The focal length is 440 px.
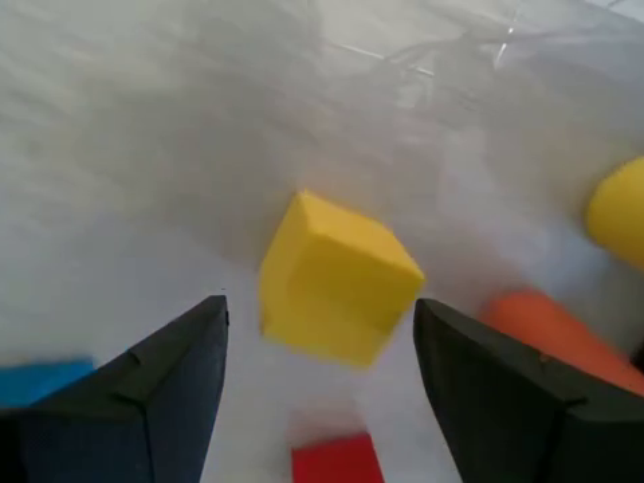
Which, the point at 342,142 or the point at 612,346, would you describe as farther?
the point at 612,346

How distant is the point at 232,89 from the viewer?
107mm

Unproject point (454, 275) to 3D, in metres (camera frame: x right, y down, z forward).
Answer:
(0.040, 0.010, 0.136)

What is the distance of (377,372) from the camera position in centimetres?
15.0

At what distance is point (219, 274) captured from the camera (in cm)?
12.7

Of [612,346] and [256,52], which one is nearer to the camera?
[256,52]

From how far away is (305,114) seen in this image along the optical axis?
0.365 ft

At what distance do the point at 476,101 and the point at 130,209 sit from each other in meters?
0.096

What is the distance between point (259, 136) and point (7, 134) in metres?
0.064

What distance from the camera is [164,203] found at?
11.6 centimetres

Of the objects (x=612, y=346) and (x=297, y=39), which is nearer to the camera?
(x=297, y=39)

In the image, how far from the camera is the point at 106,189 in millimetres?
113

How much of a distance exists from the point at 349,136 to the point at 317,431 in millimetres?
105

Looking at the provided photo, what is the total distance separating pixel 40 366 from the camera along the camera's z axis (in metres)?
0.134

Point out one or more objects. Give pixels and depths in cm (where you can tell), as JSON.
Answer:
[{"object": "orange block", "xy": [548, 350]}, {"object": "small yellow block", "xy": [336, 279], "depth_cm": 10.0}]

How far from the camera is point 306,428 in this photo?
157 millimetres

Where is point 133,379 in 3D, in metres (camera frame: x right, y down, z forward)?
(-0.028, 0.020, 0.062)
